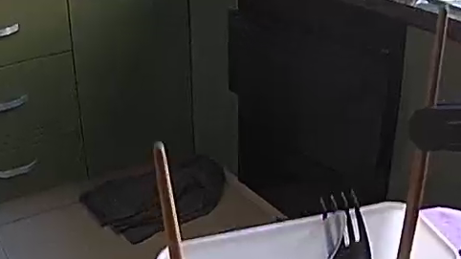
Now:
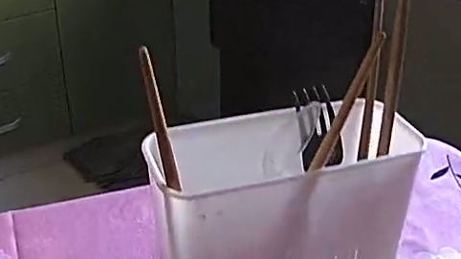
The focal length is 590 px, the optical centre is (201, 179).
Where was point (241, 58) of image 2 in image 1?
[259, 107]
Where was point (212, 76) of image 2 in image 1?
[230, 123]
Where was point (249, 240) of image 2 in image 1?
out of view
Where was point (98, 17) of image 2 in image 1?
[116, 59]
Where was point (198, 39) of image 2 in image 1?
[216, 83]
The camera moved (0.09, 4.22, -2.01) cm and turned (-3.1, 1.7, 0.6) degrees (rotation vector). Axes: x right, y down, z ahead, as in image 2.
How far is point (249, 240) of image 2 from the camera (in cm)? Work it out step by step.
Same point in image 1: out of view, so can't triangulate
Estimated depth ≈ 28.6 cm
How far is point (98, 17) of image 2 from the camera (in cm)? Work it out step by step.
Same point in image 1: (116, 59)
Lens distortion: too large to triangulate
Estimated depth ≈ 177.0 cm
